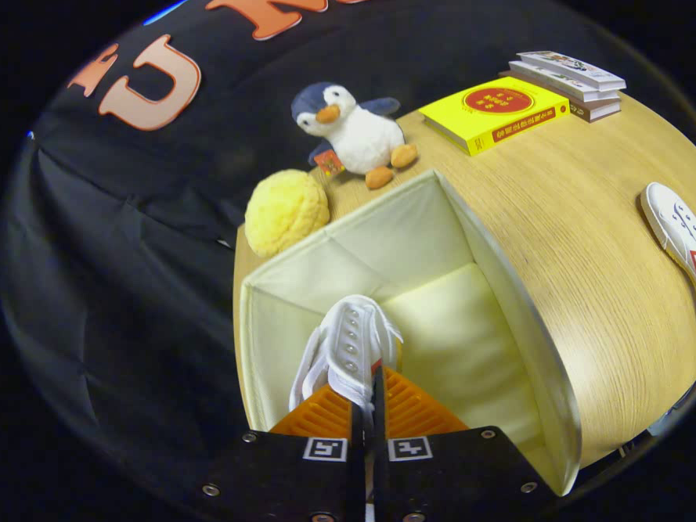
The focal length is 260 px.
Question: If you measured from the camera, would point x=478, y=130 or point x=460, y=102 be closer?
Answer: point x=478, y=130

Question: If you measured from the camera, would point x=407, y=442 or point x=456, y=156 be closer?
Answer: point x=407, y=442

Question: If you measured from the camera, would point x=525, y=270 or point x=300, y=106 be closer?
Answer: point x=525, y=270

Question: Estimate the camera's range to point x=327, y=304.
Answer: 25.6 cm

